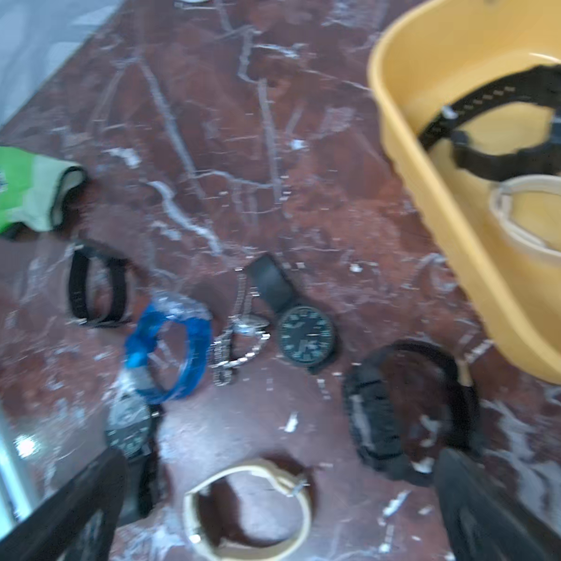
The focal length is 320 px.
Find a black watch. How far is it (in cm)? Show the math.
Location: (305, 328)
Opposite edges: (249, 276), (330, 362)
Span in the image = √((330 - 249)² + (362 - 276)²) = 118 px
Real span ≈ 7.9 cm
Depth = focal length · real span / span in the image = 320 · 7.9 / 118 = 21.4 cm
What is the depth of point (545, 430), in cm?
18.0
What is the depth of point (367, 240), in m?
0.242
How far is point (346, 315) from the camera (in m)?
0.229
